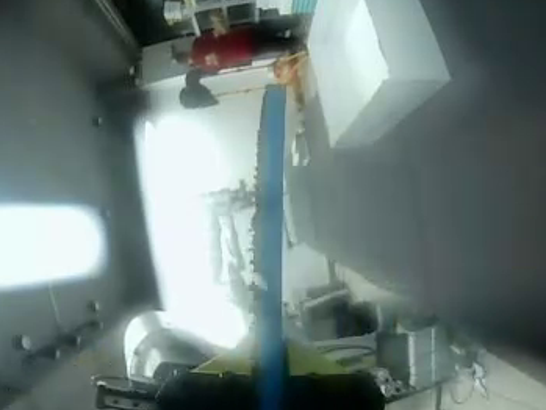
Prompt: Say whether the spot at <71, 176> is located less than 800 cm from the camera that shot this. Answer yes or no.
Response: yes

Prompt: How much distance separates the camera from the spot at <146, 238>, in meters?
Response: 4.491 m

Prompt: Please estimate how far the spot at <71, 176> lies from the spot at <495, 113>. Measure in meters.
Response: 4.122 m

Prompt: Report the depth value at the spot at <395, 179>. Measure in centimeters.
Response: 66.1 cm

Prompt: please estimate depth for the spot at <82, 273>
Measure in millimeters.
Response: 3325 mm

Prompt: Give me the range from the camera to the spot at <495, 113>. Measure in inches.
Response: 12.5 in

